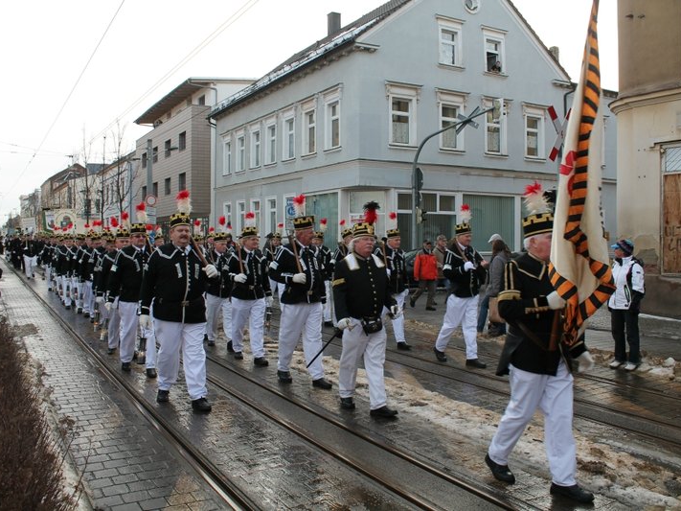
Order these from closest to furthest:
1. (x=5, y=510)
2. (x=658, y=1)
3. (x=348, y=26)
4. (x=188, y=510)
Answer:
1. (x=5, y=510)
2. (x=188, y=510)
3. (x=658, y=1)
4. (x=348, y=26)

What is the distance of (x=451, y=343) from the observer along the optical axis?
40.4 ft

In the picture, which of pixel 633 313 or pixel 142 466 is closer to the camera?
pixel 142 466

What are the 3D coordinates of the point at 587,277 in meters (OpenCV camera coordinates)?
(1.84, 0.16, 4.85)

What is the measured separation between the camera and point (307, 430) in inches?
260

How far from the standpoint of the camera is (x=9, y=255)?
52379 millimetres

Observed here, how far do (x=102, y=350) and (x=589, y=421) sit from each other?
27.5 feet

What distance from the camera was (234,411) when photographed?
24.3 ft

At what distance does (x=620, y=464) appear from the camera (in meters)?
5.47

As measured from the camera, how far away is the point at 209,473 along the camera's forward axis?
543 cm

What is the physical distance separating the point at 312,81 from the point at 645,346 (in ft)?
67.8

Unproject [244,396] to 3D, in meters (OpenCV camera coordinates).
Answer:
(-1.18, 1.74, 8.12)

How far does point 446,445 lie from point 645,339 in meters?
7.73

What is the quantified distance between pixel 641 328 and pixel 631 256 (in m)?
4.02

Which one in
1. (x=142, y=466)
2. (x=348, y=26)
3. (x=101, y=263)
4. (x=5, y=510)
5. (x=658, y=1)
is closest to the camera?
(x=5, y=510)

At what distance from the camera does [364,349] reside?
7.40 metres

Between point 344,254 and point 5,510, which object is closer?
point 5,510

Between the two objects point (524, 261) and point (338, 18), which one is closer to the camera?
point (524, 261)

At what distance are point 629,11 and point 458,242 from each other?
913cm

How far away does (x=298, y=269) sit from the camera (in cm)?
927

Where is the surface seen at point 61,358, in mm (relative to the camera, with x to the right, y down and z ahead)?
(-4607, 1694, 10944)

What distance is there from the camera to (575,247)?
15.6 feet

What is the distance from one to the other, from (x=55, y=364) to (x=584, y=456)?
8.02 meters
